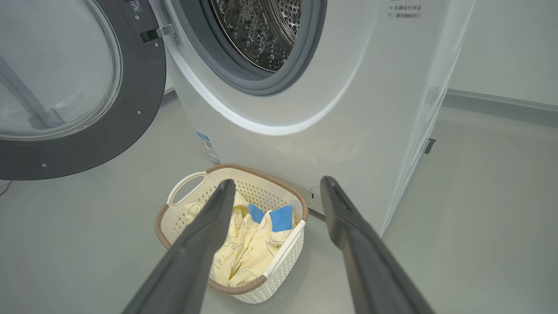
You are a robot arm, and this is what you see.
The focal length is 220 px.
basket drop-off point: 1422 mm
For this image, determine the depth of the basket near [279, 266]. Report lengths in centimetres. A rough figure will do. Return JSON.
Answer: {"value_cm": 32}
For the log: distance between the basket near [279, 266] and the point near [243, 249] in centimetres? A rough figure will do. Return JSON.
Answer: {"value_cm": 13}
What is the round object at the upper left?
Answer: An open machine door
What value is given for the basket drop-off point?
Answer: The basket drop-off point is given as 1422 mm.
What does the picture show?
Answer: A gripper is held above a basket of yellow and blue cloth items on the floor, beside a white front-loading machine with its round door open.
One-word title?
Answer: Laundry
